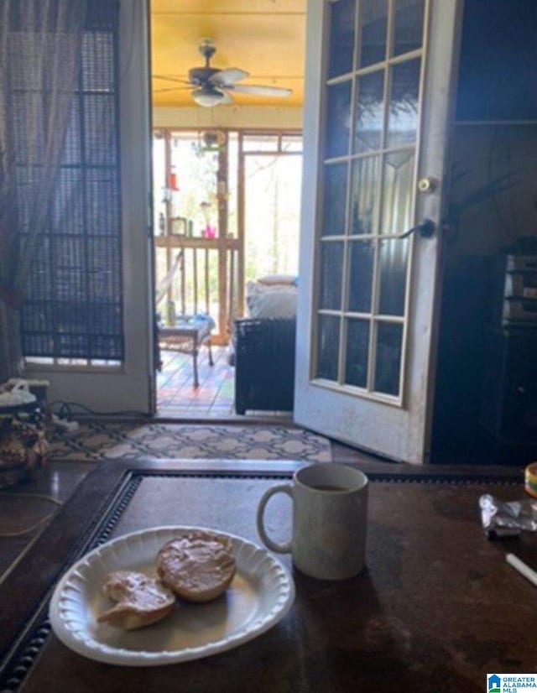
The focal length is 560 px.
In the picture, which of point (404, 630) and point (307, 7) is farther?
point (307, 7)

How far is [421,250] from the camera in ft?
7.52

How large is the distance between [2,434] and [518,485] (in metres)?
1.92

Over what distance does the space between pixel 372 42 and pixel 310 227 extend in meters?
0.84

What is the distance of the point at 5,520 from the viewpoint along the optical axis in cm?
194

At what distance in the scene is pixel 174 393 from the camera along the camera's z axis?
12.7ft

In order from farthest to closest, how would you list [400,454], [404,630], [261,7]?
[261,7]
[400,454]
[404,630]

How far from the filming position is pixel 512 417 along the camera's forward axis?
97.7 inches

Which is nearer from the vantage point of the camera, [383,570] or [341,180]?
[383,570]

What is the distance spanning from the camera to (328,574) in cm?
64

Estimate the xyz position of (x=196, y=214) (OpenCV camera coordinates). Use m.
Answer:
(-0.79, -1.46, 6.16)

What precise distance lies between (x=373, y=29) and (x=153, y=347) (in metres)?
1.90

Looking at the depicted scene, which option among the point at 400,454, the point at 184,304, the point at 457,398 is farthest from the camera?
the point at 184,304

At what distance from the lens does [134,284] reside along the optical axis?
3023mm

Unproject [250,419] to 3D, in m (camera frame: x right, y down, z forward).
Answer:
(-0.10, 0.41, 3.12)

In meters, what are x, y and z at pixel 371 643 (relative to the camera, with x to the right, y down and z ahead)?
(0.10, 0.29, 0.54)

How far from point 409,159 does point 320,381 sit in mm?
1103

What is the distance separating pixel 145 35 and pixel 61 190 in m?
0.90

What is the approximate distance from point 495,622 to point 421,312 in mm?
1840

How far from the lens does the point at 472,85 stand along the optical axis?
2.92 m

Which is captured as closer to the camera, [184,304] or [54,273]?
[54,273]

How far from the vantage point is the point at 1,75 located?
2768mm

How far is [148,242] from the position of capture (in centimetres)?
299
